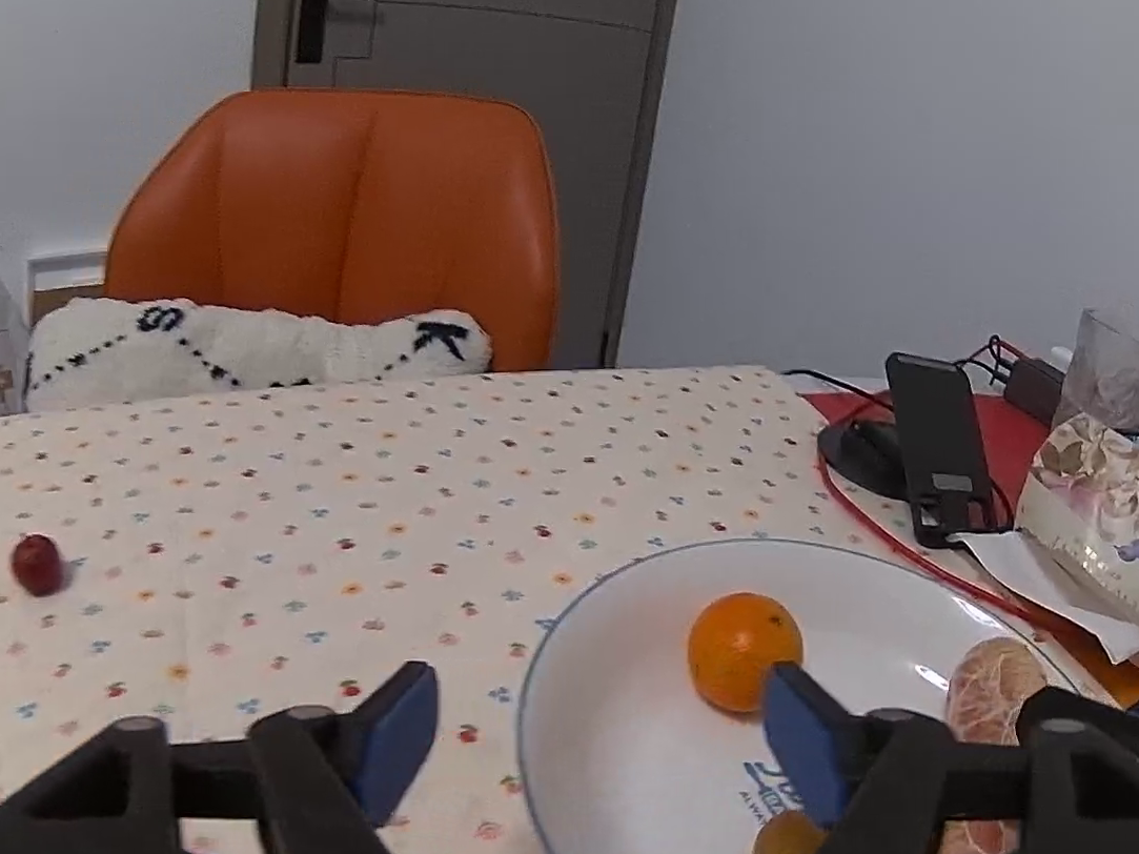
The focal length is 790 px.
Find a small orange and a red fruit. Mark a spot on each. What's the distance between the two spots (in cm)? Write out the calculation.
Small orange: at (744, 631), depth ≈ 25.6 cm
Red fruit: at (36, 565), depth ≈ 25.6 cm
Gap in the image plane ≈ 27.7 cm
Depth gap = 25.6 - 25.6 = 0.0 cm
Straight-line distance = √(gap in the image plane² + depth gap²) = √(27.7² + 0.0²) = 27.7 cm
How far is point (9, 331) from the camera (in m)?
1.15
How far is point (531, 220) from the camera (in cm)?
64.7
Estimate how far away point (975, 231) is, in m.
0.90
